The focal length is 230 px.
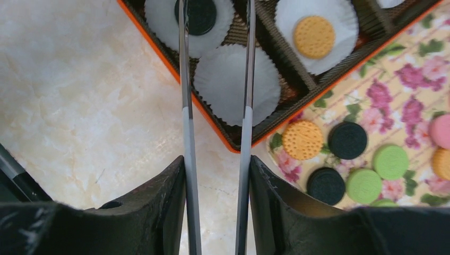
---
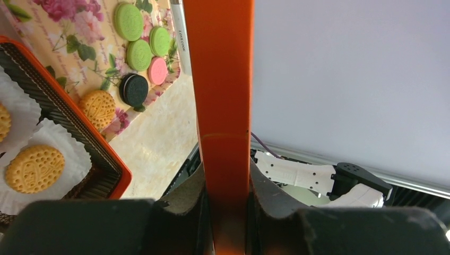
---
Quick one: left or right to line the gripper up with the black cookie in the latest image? left
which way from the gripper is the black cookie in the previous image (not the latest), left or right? right
